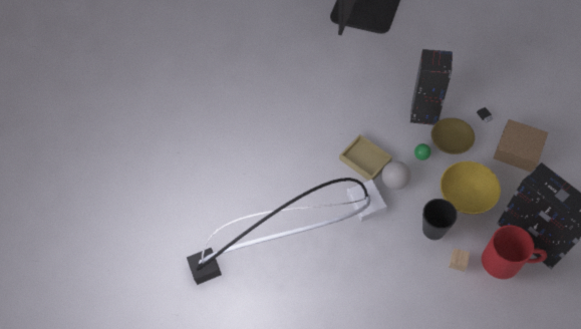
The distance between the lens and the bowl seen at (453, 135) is 1.45 m.
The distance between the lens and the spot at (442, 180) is 1.36 m.
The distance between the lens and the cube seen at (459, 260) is 1.27 m.
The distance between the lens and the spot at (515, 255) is 1.30 m.
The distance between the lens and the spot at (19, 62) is 1.66 m.
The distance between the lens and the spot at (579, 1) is 1.64 m.
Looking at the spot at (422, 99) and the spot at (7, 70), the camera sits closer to the spot at (422, 99).
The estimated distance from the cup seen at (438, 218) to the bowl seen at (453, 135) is 0.23 m.
